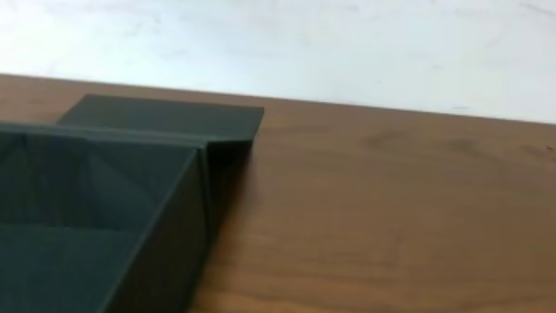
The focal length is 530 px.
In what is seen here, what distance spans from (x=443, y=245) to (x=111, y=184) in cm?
24.7

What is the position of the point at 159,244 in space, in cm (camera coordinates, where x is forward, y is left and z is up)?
(28.7, 6.2, -4.7)

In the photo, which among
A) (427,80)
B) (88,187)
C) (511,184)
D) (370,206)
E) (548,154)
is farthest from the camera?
(427,80)

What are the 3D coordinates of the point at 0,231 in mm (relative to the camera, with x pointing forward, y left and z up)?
(411, 201, -56)

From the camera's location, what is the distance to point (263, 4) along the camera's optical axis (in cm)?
56.0

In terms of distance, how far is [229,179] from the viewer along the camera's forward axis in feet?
1.562

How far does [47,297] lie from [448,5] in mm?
433

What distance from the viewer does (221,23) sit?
1.901 ft

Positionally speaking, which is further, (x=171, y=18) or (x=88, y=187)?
(x=171, y=18)

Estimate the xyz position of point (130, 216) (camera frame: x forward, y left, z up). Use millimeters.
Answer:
(395, 105, -44)

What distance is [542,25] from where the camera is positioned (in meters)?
0.511

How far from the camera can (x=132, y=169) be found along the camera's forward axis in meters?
0.374

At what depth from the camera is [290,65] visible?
1.921 ft

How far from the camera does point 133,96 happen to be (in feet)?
2.027

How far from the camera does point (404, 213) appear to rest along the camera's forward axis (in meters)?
0.428

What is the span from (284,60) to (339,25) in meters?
0.072

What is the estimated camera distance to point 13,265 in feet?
1.241

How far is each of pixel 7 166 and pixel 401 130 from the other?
361mm

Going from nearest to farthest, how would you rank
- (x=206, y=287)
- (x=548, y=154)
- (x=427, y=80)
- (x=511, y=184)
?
1. (x=206, y=287)
2. (x=511, y=184)
3. (x=548, y=154)
4. (x=427, y=80)

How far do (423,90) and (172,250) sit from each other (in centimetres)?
36.3

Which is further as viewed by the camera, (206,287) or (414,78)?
(414,78)

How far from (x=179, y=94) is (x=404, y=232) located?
1.061 ft

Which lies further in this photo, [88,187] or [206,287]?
[88,187]
